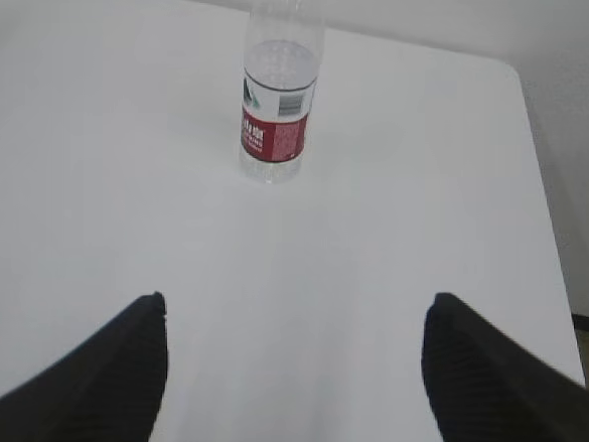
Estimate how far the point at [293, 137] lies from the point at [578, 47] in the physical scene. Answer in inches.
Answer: approx. 16.9 in
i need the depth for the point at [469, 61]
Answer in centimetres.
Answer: approx. 63.6 cm
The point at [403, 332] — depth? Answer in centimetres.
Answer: approx. 40.5 cm
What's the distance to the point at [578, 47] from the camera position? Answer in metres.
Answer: approx. 0.616 m
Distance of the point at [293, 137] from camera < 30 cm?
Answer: no
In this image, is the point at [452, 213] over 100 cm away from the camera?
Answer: no
